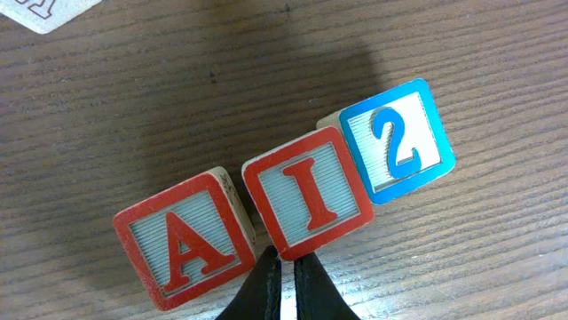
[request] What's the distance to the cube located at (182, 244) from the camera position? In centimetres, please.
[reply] Approximately 8cm
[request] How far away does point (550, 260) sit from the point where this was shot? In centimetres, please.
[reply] Approximately 13cm
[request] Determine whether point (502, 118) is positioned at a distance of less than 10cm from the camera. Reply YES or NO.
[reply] NO
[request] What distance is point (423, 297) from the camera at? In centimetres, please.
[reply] Approximately 12cm
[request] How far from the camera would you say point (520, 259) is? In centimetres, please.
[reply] Approximately 12cm
